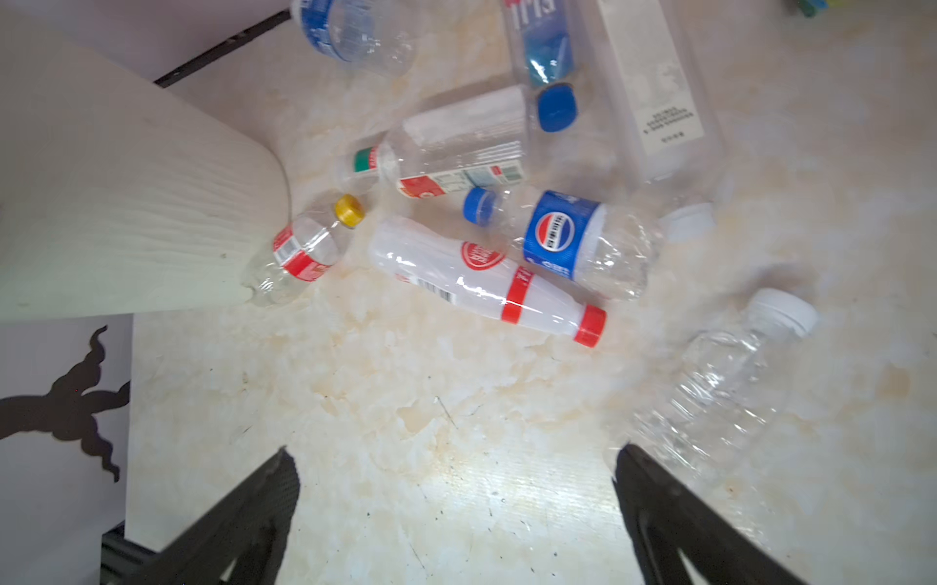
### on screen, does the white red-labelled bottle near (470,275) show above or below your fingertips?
above

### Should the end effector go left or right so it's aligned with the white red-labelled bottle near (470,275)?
right

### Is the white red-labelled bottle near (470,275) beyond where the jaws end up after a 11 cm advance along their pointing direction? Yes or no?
yes

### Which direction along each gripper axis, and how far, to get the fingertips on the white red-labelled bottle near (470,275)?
right by 1.5 cm / down by 3.0 cm / forward by 17.6 cm

